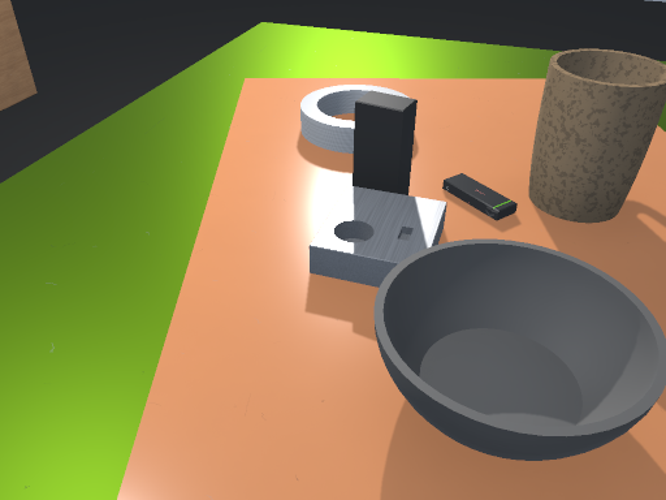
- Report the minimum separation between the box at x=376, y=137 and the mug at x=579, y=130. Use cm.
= 9
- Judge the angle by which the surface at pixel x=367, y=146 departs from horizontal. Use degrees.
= 90
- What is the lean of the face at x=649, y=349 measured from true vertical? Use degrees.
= 9
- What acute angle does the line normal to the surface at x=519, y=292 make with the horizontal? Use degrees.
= 29
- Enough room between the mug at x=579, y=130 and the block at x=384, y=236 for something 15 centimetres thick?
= No.
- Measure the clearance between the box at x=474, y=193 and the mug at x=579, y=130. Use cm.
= 2
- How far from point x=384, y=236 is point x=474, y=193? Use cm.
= 11
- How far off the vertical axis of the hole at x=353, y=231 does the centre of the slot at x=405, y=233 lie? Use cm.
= 3
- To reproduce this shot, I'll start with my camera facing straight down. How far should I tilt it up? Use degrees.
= 55
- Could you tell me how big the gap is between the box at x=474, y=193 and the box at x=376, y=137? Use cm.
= 3
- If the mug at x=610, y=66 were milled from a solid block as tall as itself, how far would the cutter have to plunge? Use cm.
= 9
